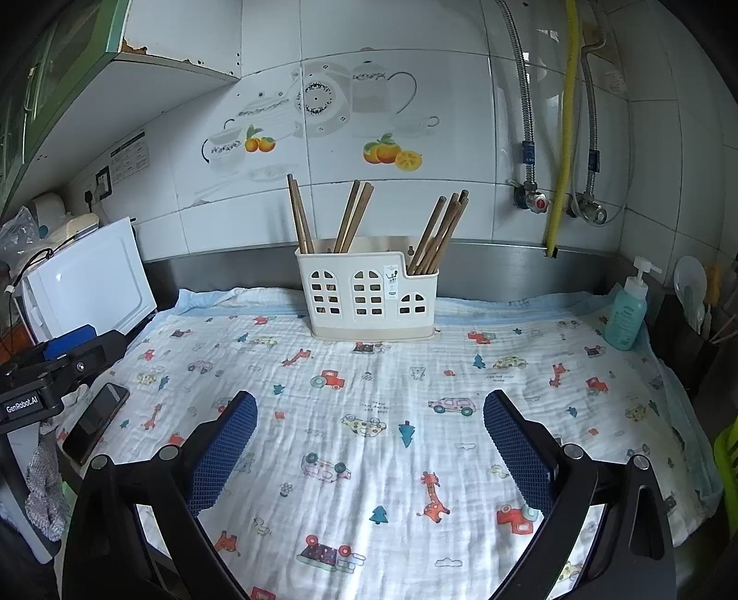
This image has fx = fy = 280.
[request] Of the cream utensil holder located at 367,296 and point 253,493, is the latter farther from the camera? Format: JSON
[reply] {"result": false}
